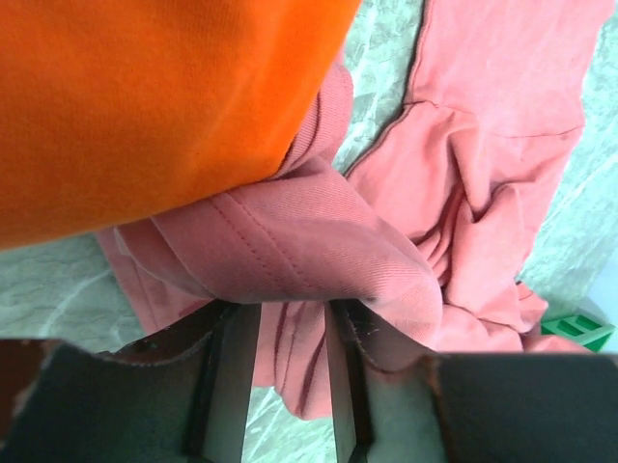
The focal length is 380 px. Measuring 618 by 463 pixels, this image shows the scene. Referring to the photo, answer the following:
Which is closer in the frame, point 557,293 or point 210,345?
point 210,345

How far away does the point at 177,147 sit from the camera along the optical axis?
0.084m

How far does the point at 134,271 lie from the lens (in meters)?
0.151

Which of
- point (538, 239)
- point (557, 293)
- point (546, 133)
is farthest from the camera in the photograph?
point (557, 293)

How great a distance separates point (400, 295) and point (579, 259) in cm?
59.9

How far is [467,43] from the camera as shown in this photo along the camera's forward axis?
209mm

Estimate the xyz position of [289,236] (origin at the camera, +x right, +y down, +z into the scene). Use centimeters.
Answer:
(-0.5, 0.1, 10.5)

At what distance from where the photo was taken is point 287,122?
10.3 centimetres

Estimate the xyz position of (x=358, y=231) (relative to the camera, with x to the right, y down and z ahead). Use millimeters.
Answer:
(16, -1, 116)

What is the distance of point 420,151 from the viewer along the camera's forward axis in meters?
0.222

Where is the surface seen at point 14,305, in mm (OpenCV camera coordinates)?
(-105, 26, 134)

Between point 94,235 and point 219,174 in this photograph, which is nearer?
point 219,174

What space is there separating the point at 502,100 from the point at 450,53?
0.072m

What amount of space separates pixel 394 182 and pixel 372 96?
0.173ft

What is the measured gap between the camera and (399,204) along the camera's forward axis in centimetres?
23.4

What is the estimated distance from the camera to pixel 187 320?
0.093 meters

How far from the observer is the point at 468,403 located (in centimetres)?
3.1

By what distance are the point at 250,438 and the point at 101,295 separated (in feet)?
0.545

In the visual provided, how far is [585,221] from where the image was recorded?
50.3 cm

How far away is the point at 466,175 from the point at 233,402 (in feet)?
0.668

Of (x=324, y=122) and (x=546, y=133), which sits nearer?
(x=324, y=122)

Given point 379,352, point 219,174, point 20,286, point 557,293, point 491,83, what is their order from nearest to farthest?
point 379,352 → point 219,174 → point 20,286 → point 491,83 → point 557,293

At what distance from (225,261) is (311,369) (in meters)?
0.093
